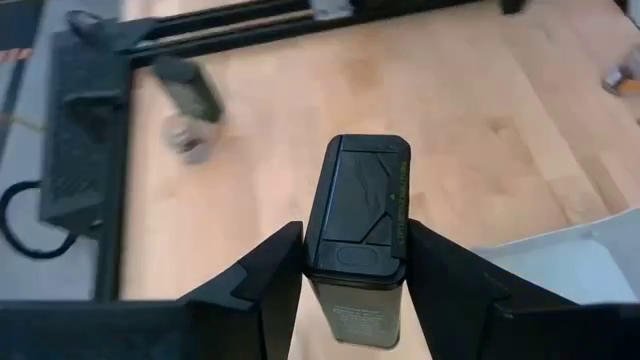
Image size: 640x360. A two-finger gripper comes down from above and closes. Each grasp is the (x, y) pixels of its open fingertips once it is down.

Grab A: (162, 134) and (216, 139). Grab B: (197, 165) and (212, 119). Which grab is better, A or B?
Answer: A

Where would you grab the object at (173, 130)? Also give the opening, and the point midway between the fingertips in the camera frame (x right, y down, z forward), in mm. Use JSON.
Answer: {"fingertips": [[159, 155], [214, 124]], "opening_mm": 73, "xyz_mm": [-162, -52, 386]}

